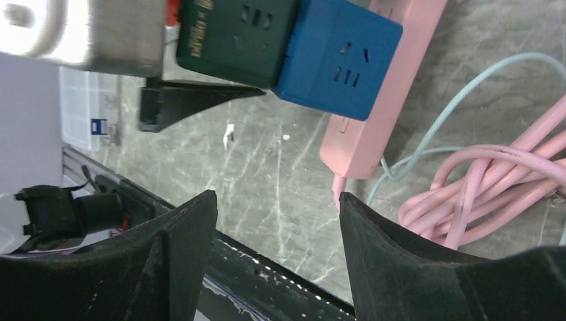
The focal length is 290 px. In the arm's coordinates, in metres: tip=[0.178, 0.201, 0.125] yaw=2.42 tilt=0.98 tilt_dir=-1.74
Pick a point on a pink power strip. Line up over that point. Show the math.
Pink power strip: at (356, 138)
Spot straight below the gripper: (345, 178)
Gap right in the image ≈ 0.010 m
Gap up in the image ≈ 0.028 m
Image right, in the arm's axes = (cos(yaw), sin(yaw)) = (cos(2.42), sin(2.42)) = (-0.751, 0.661)
Image up, in the arm's axes = (-sin(yaw), cos(yaw)) = (-0.661, -0.751)
Move = gap right · image right + gap up · image up = 0.010 · (-0.751, 0.661) + 0.028 · (-0.661, -0.751) = (-0.026, -0.014) m
Goal = tip + move = (0.178, 0.201) + (-0.026, -0.014) = (0.152, 0.187) m
Length of the move = √((-0.026)² + (-0.014)²) = 0.030 m
Lined up to begin with (within 0.02 m)? 0.030 ≥ 0.02, so no
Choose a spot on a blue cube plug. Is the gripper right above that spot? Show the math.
Blue cube plug: at (344, 38)
Spot straight below the gripper: (345, 178)
Gap right in the image ≈ 0.019 m
Gap up in the image ≈ 0.083 m
Image right, in the arm's axes = (cos(yaw), sin(yaw)) = (cos(2.42), sin(2.42)) = (-0.751, 0.661)
Image up, in the arm's axes = (-sin(yaw), cos(yaw)) = (-0.661, -0.751)
Move = gap right · image right + gap up · image up = 0.019 · (-0.751, 0.661) + 0.083 · (-0.661, -0.751) = (-0.069, -0.050) m
Goal = tip + move = (0.178, 0.201) + (-0.069, -0.050) = (0.109, 0.151) m
Length of the move = √((-0.069)² + (-0.050)²) = 0.085 m
Lined up (within 0.02 m)? 0.085 ≥ 0.02, so no
